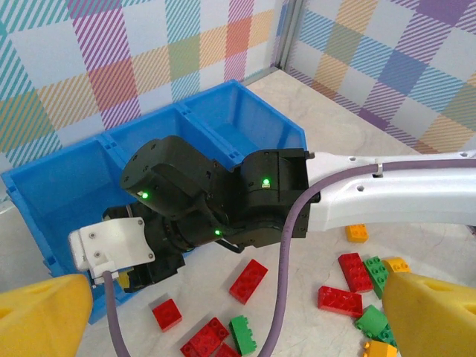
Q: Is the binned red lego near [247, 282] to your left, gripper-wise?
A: No.
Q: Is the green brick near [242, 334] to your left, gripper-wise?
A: No.
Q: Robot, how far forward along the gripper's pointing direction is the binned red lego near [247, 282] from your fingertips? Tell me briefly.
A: The binned red lego near [247, 282] is 267 mm ahead.
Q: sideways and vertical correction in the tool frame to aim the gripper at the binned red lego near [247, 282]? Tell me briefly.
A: It's 21 mm to the right and 270 mm down.
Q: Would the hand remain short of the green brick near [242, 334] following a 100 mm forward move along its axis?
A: Yes.
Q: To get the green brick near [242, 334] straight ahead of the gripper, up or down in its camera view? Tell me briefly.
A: Move the hand down.
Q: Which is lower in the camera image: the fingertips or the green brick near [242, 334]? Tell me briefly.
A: In the camera image, the green brick near [242, 334] appears lower than the fingertips.
